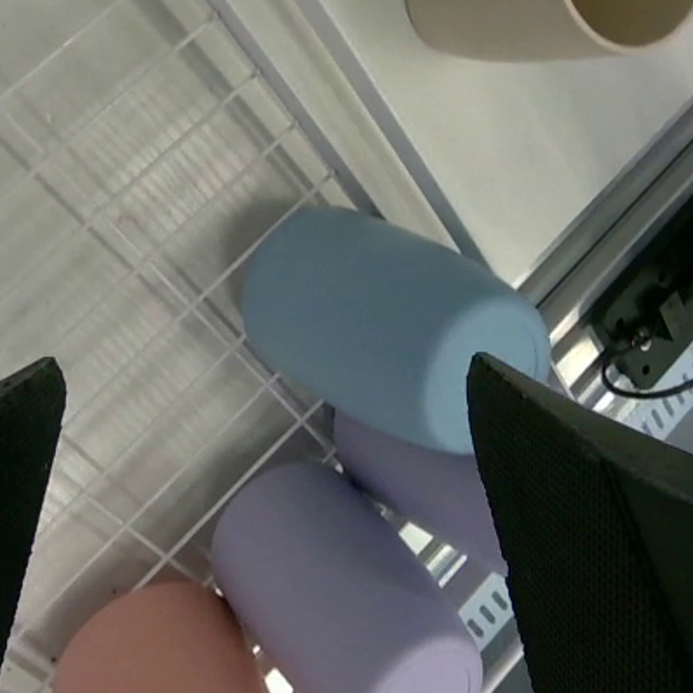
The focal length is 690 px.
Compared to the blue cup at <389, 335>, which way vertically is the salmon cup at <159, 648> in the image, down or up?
down

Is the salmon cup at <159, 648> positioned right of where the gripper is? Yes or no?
no

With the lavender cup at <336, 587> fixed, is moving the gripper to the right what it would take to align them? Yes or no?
yes

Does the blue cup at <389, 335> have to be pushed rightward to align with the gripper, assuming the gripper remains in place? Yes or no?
no

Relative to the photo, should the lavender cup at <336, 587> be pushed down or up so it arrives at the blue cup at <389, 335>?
up

